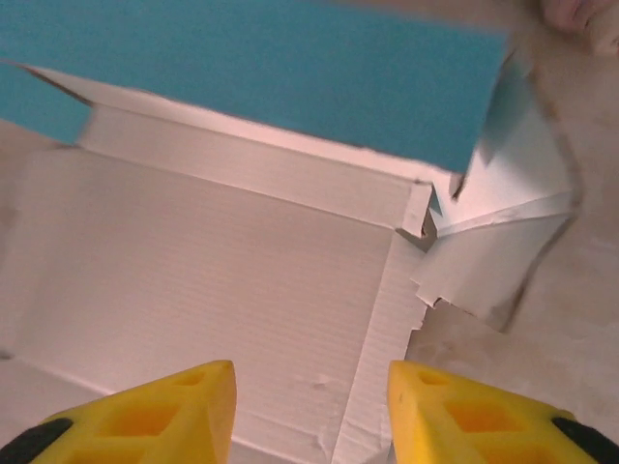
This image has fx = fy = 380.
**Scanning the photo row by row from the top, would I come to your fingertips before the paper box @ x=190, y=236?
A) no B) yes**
A

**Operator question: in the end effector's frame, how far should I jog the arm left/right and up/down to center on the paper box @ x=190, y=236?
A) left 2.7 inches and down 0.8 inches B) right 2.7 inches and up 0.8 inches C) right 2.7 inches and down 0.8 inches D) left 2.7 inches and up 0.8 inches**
A

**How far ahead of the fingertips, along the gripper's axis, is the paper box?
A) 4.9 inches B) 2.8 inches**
A

